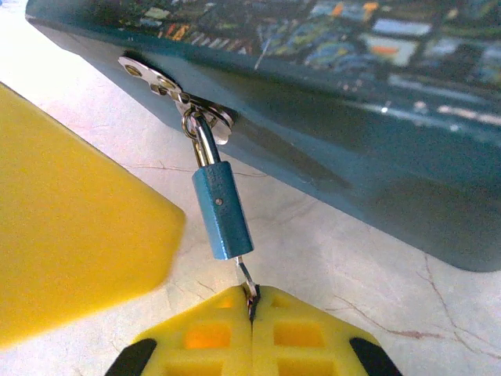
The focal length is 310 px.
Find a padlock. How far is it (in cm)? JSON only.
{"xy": [223, 215], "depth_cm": 8.2}
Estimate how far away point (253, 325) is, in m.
0.069
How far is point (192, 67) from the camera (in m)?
0.069
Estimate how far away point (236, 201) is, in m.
0.084
